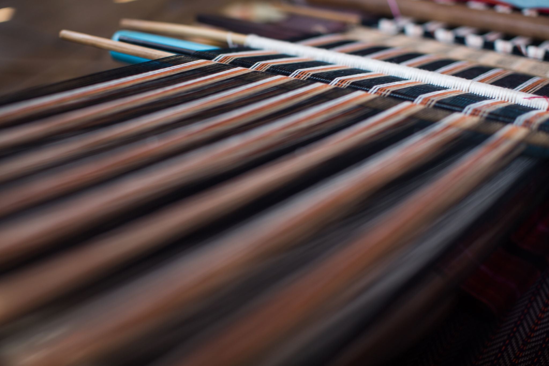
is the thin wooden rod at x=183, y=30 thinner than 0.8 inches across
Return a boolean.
True
